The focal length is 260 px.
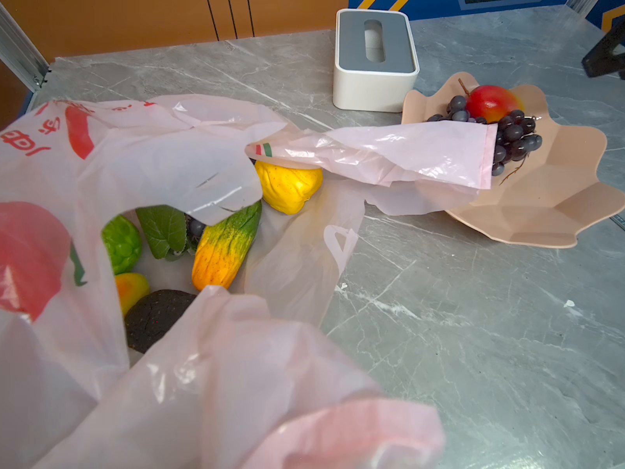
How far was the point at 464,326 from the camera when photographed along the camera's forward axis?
0.272 meters

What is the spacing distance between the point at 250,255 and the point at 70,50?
54.6 centimetres

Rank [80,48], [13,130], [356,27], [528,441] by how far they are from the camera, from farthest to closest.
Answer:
1. [80,48]
2. [356,27]
3. [528,441]
4. [13,130]

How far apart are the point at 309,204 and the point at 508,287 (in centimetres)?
24.7

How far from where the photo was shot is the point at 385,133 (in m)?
0.223

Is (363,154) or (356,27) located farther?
(356,27)

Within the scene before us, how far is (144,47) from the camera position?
52.3cm

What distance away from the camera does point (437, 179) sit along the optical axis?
0.717 ft

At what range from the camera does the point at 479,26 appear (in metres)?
0.554

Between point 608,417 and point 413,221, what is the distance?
24.6 cm

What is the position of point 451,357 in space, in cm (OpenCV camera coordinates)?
(13.9, 11.5, 25.9)

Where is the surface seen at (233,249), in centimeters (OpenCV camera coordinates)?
(-7.9, 1.3, 26.6)

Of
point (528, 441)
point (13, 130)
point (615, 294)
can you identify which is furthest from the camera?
point (615, 294)

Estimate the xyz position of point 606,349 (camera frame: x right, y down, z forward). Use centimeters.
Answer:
(30.4, 11.1, 26.2)

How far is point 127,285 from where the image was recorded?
0.253m

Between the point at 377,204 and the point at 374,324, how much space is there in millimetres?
140

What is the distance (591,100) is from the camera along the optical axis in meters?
0.442

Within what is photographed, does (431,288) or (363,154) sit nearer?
(363,154)

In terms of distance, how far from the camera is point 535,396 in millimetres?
244

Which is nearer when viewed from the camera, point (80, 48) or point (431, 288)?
point (431, 288)

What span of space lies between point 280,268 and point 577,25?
83.4 cm

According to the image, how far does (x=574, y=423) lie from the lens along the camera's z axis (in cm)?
23.4

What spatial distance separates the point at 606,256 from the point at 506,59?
1.293ft
